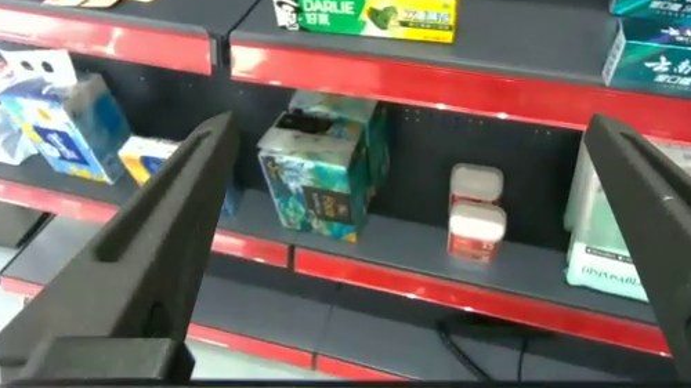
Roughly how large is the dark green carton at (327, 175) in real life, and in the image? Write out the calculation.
True size ≈ 16.1 cm
Edge pixels: (262, 168), (370, 181)
Size in the image = √((370 - 262)² + (181 - 168)²) = 109 px
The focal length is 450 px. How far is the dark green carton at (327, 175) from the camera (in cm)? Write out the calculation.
Depth = focal length · true size / size in the image = 450 · 16.1 / 109 = 66.5 cm
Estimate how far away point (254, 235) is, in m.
0.723
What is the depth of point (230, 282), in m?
1.018
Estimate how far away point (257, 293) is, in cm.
100.1
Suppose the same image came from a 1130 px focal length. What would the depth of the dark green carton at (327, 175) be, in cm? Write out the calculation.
Depth = focal length · true size / size in the image = 1130 · 16.1 / 109 = 166.9 cm
